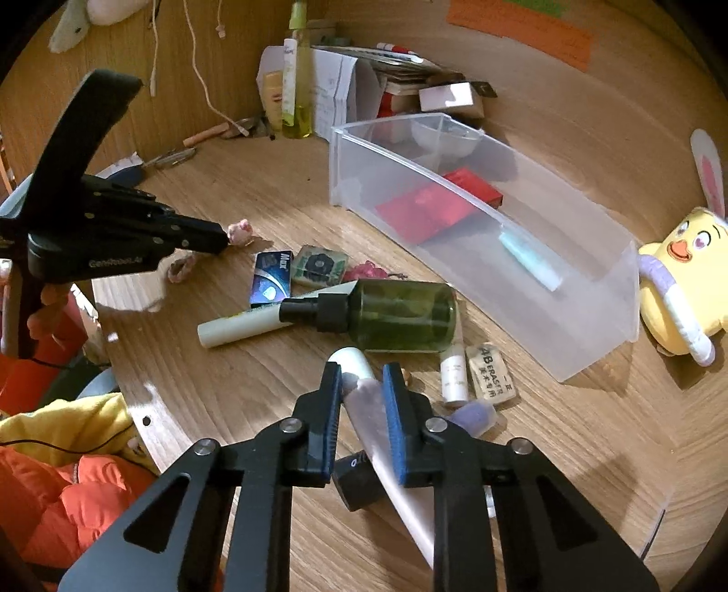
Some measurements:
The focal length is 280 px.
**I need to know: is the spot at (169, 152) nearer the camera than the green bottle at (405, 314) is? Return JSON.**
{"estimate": false}

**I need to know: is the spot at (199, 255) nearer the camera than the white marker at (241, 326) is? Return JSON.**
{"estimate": false}

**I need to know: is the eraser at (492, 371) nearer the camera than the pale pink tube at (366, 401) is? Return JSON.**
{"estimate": false}

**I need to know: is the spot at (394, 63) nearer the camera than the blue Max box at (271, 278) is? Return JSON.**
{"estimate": false}

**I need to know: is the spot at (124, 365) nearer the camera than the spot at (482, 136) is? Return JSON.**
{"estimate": true}

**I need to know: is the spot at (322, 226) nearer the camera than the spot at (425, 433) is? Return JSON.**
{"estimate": false}

